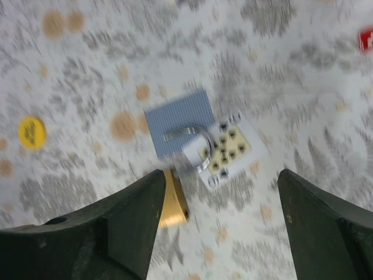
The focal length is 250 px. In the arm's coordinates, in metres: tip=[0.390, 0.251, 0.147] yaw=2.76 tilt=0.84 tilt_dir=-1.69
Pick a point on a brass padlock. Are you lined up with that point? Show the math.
Brass padlock: pixel (171, 201)
Going straight down, the gripper lands at: (259, 150)
Error right in the image ≈ -0.103 m
Error up in the image ≈ -0.063 m
Image right, in the arm's axes = (cos(yaw), sin(yaw)) = (cos(2.76), sin(2.76)) = (-0.928, 0.372)
Image up, in the arm's axes = (-sin(yaw), cos(yaw)) = (-0.372, -0.928)
Move = error right * image right + error up * image up = -0.103 * (-0.928, 0.372) + (-0.063) * (-0.372, -0.928) = (0.119, 0.020) m
New position = tip + move = (0.390, 0.251) + (0.119, 0.020) = (0.509, 0.271) m
Distance to move = sqrt(0.119^2 + 0.020^2) = 0.121 m
Lined up (within 0.02 m)? 0.121 >= 0.02, so no
